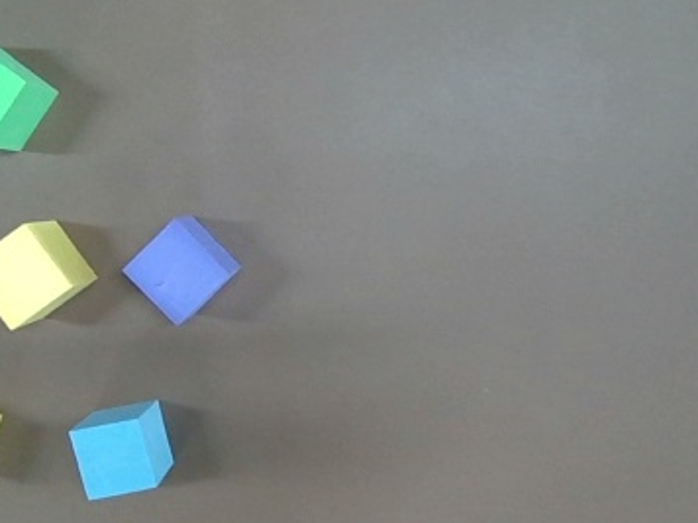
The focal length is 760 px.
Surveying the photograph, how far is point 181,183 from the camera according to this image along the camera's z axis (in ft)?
2.12

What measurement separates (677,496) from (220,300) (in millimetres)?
443

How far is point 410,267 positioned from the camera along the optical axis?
2.122 ft

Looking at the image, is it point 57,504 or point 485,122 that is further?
point 57,504

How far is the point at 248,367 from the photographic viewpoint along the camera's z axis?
2.163 ft

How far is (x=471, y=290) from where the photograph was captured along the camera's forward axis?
0.65m

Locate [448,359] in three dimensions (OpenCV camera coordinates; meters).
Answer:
(0.086, 0.086, 0.653)

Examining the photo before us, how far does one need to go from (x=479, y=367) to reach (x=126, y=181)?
0.34 m

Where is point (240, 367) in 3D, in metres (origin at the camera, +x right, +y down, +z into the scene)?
(-0.094, 0.093, 0.660)

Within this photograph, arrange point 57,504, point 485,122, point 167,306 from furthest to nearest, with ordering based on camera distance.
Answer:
point 57,504 > point 485,122 > point 167,306

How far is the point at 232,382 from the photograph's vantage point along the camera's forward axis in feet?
2.17

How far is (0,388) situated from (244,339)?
222mm

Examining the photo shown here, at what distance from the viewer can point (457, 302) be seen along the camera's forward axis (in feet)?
2.13

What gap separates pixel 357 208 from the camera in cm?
64.4

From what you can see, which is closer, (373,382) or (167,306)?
(167,306)

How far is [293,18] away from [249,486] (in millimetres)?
402

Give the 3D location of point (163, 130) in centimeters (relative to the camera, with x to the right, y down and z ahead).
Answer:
(-15.3, -10.7, 64.4)

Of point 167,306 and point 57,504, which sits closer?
point 167,306

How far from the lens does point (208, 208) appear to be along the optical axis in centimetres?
64.8

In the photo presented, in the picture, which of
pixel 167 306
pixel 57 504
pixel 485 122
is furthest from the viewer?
pixel 57 504

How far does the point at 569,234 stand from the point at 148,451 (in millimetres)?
394

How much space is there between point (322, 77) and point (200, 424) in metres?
0.32

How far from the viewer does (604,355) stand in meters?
0.65
